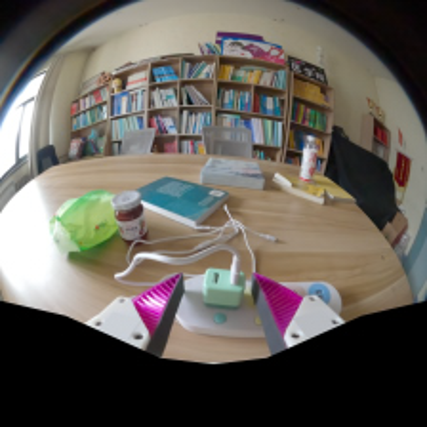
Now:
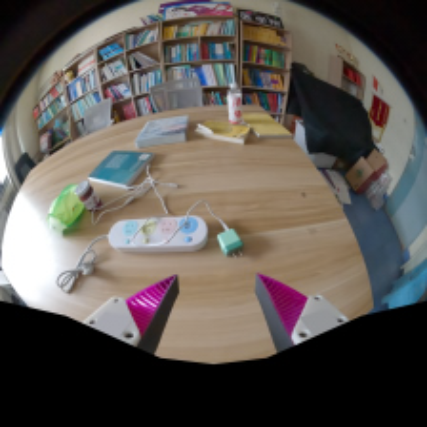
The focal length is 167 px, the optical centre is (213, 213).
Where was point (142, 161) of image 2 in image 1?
[215, 197]
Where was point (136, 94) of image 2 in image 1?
[181, 133]
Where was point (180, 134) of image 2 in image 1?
[258, 179]
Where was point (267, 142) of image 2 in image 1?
[340, 205]
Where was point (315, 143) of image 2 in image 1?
hidden
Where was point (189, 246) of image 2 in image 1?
hidden
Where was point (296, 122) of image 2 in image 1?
hidden
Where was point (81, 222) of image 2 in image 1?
[104, 252]
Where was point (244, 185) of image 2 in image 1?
[343, 248]
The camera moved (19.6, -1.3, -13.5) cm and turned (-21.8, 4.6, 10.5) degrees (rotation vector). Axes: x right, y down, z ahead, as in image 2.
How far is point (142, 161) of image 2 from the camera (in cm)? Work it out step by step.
Match in image 1: (215, 197)
Lens distortion: too large to triangulate
Estimated depth ~ 52.2 cm
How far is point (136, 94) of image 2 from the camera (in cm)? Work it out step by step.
Match in image 1: (181, 133)
Lens distortion: too large to triangulate
Estimated depth ~ 138.0 cm
